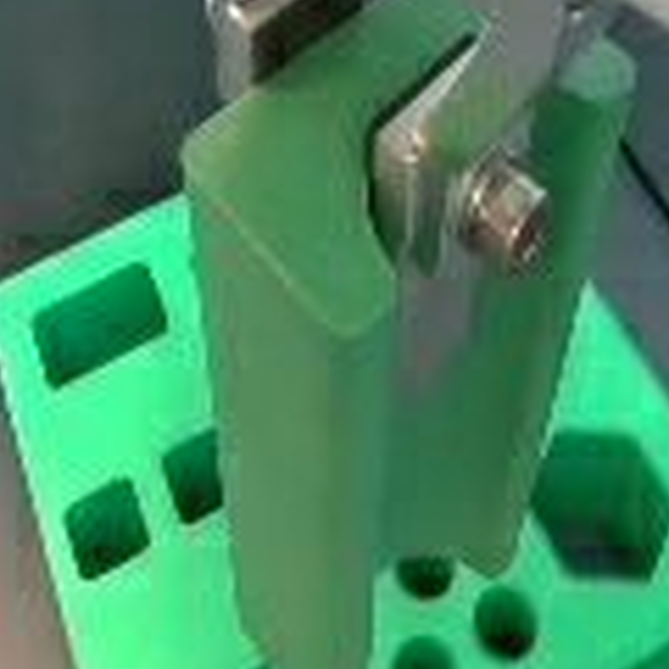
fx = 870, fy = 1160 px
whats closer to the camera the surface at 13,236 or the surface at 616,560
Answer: the surface at 616,560
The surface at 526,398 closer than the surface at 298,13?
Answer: no
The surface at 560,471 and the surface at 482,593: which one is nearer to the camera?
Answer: the surface at 482,593
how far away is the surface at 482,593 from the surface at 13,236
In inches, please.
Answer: around 9.8 inches
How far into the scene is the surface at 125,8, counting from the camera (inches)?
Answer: around 15.3 inches
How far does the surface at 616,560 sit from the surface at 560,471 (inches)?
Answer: around 1.6 inches
